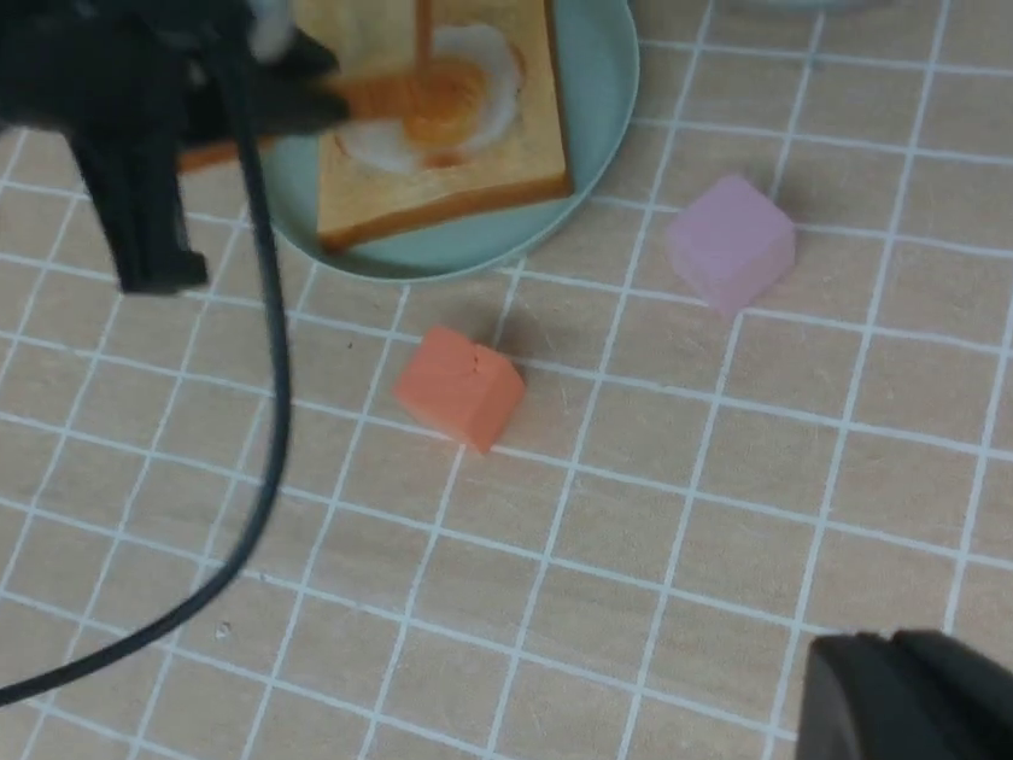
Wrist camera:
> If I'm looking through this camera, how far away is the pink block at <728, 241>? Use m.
0.416 meters
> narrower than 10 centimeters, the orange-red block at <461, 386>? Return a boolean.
true
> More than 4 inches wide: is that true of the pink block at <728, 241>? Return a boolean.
false
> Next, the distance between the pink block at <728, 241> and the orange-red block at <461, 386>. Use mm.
116 millimeters
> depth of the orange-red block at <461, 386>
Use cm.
42.8 centimeters
